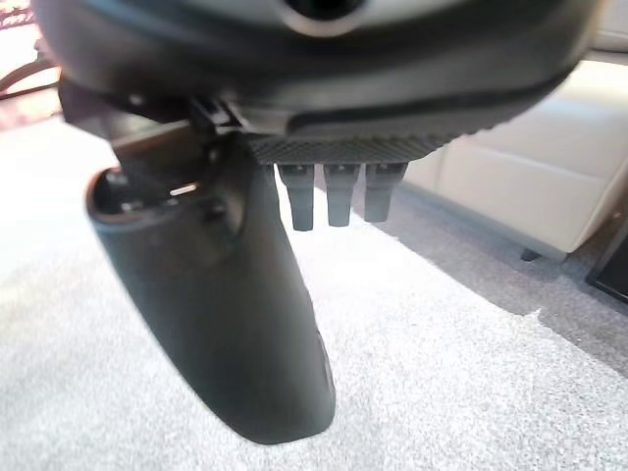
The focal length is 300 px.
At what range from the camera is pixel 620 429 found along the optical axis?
0.381 metres

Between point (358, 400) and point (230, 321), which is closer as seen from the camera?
point (230, 321)

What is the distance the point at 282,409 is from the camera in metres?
0.076

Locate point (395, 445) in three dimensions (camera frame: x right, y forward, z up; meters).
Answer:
(0.109, 0.406, -0.274)

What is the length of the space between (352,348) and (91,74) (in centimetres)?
53.1

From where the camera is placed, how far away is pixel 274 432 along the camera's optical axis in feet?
0.260

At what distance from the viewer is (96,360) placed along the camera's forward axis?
56.4cm

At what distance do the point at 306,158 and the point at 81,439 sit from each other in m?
0.618

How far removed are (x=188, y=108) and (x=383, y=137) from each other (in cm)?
3.8

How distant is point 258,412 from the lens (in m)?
0.075

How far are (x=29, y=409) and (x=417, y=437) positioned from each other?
2.101 feet

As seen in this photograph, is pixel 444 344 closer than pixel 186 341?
No

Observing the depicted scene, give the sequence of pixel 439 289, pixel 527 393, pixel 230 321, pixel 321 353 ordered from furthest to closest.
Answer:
pixel 439 289 → pixel 527 393 → pixel 321 353 → pixel 230 321

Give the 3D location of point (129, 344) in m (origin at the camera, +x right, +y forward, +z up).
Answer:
(-0.370, 0.586, -0.197)

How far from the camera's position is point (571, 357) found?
464mm

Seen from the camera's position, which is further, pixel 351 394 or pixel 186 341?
pixel 351 394

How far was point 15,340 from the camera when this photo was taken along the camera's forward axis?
0.624 meters

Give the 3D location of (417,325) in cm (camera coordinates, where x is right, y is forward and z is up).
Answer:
(18.7, 54.5, -14.7)

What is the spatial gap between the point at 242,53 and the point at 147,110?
0.067ft

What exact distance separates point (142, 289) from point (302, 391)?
4.7 cm

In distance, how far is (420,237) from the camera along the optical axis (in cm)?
74.0

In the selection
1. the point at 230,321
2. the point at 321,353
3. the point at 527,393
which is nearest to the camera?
the point at 230,321

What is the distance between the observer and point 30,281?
0.787 m
